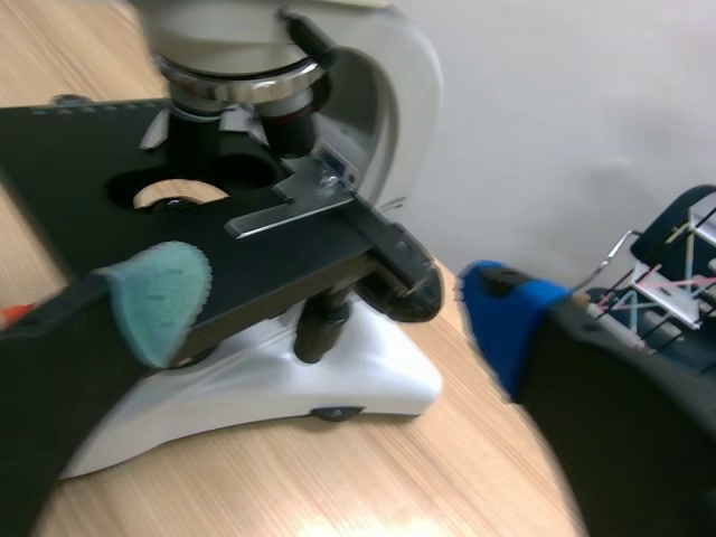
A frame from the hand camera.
<question>Under 20 inches from the camera, the surface at x=691, y=25?</question>
<answer>no</answer>
<question>How far is the surface at x=64, y=105 away from the microscope at x=326, y=386, in inches?</question>
<answer>8.8 inches</answer>
<question>In the actual world, the surface at x=18, y=281 is how far from the surface at x=392, y=446, in inches?</question>
<answer>12.5 inches</answer>
<question>Compute the depth of the surface at x=173, y=420 in camera coordinates. In inches, please.</question>
<answer>10.3 inches</answer>
<question>Distance, the surface at x=198, y=165 to the surface at x=173, y=420, in inches?</question>
<answer>6.4 inches</answer>
<question>Please tell me the depth of the microscope at x=326, y=386 as seen from the camera. In inches, please.</question>
<answer>12.2 inches</answer>
